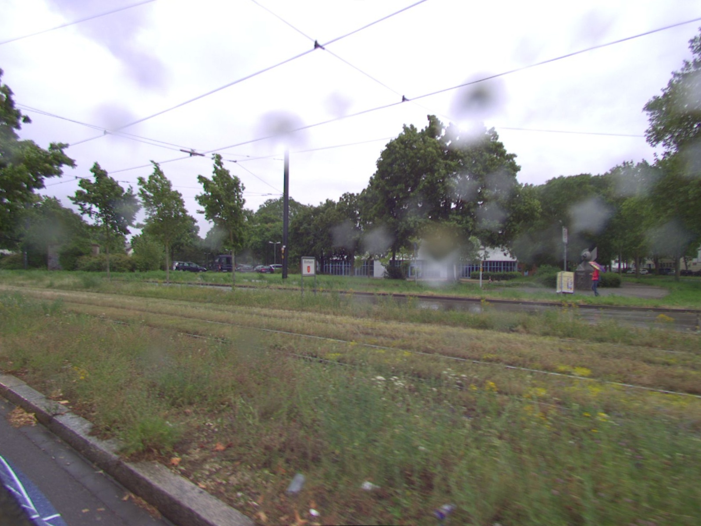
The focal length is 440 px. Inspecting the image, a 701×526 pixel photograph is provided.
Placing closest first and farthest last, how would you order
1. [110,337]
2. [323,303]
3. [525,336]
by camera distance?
[110,337], [525,336], [323,303]

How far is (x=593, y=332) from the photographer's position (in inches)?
359

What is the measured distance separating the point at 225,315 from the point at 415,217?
20.6 meters

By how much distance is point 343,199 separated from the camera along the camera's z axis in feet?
162

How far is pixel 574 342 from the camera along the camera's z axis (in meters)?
8.50

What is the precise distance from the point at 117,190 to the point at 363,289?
1588 centimetres

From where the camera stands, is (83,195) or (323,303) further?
(83,195)

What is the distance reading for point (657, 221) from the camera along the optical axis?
1247 inches

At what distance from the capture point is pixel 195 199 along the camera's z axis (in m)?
21.0

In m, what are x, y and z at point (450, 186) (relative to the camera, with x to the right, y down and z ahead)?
(6.52, -4.85, 28.34)

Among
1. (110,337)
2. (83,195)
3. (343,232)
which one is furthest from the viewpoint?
(343,232)

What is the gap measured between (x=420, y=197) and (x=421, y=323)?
2004 cm

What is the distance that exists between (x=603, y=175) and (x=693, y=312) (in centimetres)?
6714

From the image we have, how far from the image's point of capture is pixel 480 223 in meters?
33.2

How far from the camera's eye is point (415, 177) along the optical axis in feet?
105

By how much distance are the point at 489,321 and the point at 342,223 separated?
1450 inches

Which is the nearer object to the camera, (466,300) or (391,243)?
(466,300)

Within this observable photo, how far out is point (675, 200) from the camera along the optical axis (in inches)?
1131

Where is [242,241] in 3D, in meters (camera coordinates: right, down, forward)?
(-4.93, -0.95, 20.31)

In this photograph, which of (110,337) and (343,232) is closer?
(110,337)

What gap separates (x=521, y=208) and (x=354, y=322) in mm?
23623

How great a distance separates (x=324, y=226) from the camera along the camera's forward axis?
4928cm

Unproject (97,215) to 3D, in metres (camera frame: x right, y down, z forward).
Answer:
(-14.79, -2.72, 26.01)
